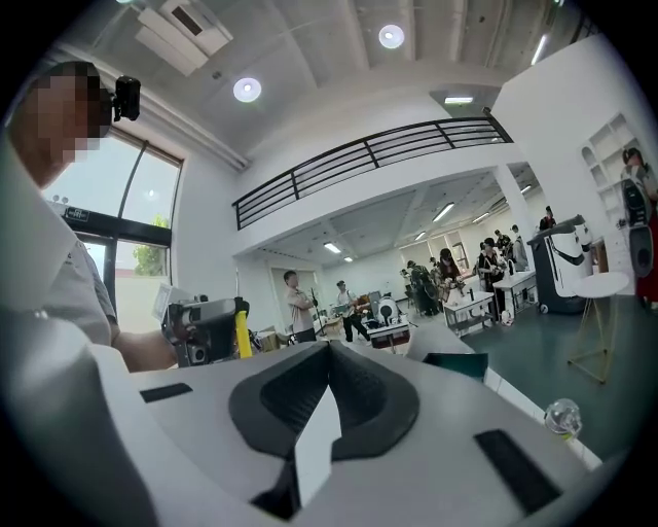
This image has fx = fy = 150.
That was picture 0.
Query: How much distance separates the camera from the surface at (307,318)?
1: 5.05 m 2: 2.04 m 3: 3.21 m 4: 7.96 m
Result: 2: 2.04 m
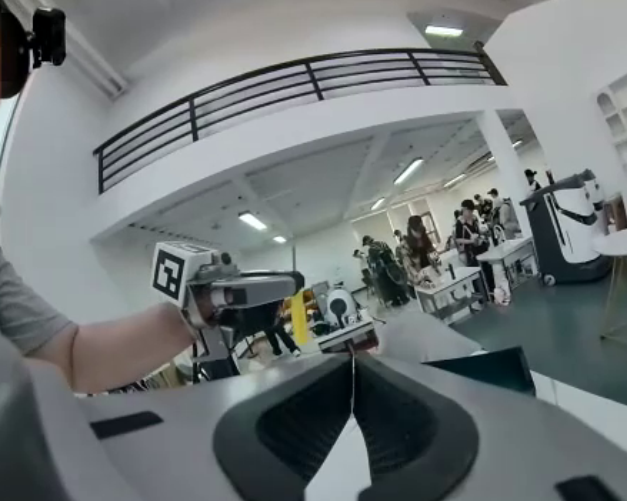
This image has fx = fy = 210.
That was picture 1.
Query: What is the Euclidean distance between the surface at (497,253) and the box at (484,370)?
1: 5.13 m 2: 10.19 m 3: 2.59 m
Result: 3: 2.59 m
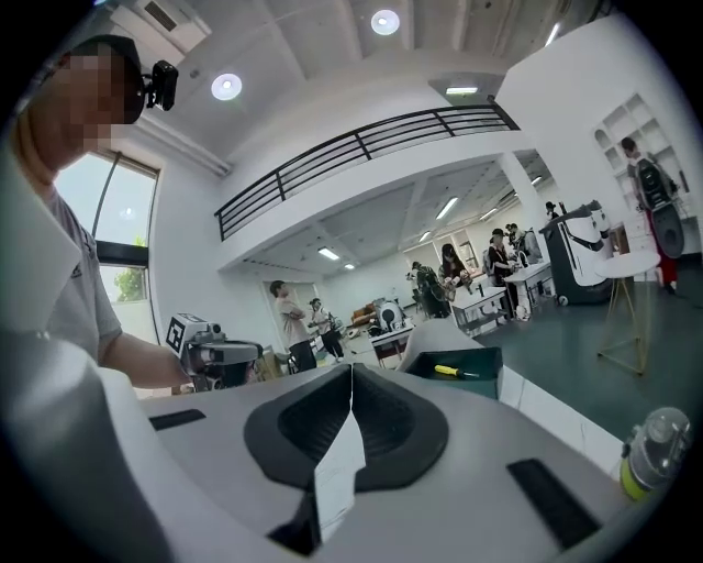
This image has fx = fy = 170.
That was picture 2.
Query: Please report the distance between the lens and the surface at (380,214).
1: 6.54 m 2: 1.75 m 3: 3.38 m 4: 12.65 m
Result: 3: 3.38 m
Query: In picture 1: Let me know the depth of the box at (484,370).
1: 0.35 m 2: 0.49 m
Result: 1: 0.35 m
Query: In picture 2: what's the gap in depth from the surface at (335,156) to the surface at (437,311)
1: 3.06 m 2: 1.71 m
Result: 2: 1.71 m
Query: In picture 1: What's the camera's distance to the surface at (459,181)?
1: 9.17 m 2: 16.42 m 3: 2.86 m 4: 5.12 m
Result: 4: 5.12 m
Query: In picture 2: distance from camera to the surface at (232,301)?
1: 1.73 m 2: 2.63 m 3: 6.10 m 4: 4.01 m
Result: 2: 2.63 m
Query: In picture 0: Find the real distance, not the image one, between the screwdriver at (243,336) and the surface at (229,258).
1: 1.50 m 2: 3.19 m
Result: 2: 3.19 m
